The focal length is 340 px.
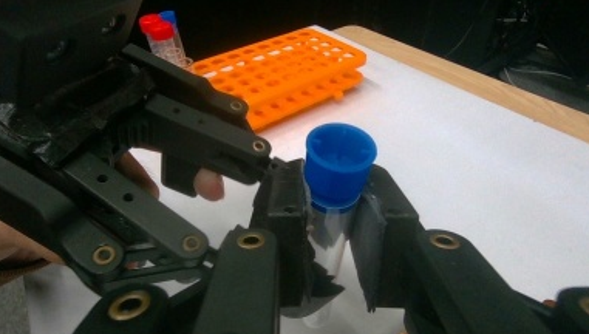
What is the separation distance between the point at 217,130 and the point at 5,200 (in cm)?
6.7

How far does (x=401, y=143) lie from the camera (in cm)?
35.8

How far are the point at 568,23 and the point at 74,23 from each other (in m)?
2.060

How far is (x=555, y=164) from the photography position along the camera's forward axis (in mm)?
323

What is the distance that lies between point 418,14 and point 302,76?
4.437 ft

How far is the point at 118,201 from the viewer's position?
10.6cm

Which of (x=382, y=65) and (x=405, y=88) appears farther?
(x=382, y=65)

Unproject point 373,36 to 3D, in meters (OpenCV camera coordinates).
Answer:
(0.146, -0.243, 0.625)

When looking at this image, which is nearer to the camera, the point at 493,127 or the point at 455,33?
the point at 493,127

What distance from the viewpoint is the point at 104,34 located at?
0.401 feet

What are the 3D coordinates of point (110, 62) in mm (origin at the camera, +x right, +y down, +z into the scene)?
(-72, -41, 132)

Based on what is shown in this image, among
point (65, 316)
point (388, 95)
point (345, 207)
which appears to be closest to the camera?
point (345, 207)

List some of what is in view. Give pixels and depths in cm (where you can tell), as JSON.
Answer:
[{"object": "tube rack", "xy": [292, 71], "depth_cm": 38.8}, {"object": "blue-capped test tube", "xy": [337, 189]}]

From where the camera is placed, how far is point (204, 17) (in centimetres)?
114.6

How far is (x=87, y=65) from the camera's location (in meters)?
0.123

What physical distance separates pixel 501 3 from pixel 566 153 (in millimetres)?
1450

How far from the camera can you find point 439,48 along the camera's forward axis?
1509 mm

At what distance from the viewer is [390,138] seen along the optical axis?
0.364 metres
